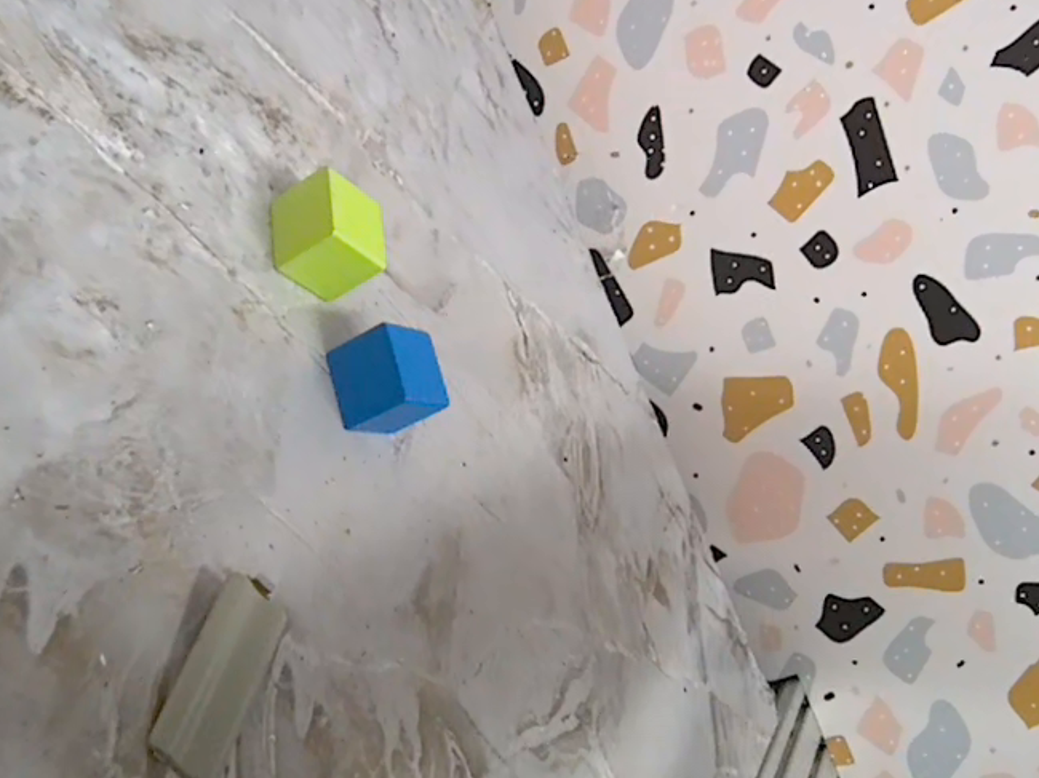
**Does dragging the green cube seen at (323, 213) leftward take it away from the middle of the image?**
yes

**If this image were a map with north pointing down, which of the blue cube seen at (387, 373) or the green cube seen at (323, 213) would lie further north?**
the blue cube

